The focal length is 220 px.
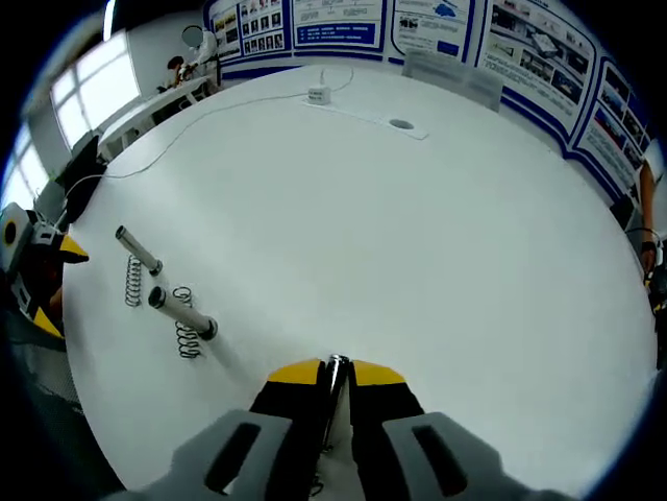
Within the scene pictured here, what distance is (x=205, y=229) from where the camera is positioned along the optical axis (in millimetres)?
179

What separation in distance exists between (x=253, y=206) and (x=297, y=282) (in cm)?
9.3

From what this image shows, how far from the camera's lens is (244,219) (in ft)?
0.60

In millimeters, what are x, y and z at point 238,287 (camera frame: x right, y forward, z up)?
(-73, 148, -22)

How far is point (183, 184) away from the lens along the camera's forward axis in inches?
8.68

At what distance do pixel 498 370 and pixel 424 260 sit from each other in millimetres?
106

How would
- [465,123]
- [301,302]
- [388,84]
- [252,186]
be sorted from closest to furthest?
1. [301,302]
2. [252,186]
3. [465,123]
4. [388,84]

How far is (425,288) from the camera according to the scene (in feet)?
0.49

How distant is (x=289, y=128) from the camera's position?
28.5 cm

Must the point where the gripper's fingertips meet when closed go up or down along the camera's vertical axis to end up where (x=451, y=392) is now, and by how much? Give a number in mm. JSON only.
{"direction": "down", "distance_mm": 26}

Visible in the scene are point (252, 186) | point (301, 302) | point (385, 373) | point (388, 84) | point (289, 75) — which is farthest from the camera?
point (289, 75)

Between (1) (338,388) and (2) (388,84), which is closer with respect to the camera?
(1) (338,388)

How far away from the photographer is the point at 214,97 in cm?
49.0

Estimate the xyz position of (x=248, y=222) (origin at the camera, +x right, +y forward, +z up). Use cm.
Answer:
(-7.9, 18.1, 3.1)

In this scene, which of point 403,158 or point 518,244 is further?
point 403,158

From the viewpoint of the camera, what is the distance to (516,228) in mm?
188

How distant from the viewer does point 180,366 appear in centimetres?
11.3

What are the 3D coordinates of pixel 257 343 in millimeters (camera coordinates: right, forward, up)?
(-51, 127, -55)

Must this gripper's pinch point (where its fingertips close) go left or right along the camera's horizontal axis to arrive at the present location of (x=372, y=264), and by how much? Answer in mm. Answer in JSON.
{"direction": "right", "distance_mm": 22}

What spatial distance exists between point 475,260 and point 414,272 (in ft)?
0.21

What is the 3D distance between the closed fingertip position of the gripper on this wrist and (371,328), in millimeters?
26

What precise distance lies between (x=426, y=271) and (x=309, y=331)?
0.315ft

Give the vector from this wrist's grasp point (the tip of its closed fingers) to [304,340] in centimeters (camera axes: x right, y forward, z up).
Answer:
(-2.5, 0.4, 1.0)

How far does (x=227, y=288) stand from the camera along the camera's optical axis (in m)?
0.15

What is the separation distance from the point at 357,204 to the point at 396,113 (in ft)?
0.92

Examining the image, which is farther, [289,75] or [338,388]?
[289,75]

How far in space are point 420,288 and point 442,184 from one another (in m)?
0.14
